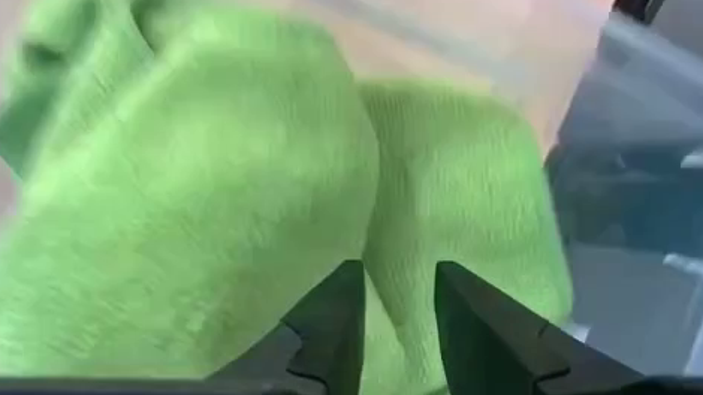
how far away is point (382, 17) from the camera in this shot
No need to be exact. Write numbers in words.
Twenty-six centimetres.
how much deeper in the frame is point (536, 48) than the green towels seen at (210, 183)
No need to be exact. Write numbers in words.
Sixteen centimetres.
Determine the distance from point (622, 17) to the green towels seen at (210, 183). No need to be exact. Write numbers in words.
Twenty-nine centimetres.
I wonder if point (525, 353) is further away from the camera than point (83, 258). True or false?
False.
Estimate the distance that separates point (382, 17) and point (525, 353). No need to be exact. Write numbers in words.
Twenty-three centimetres.
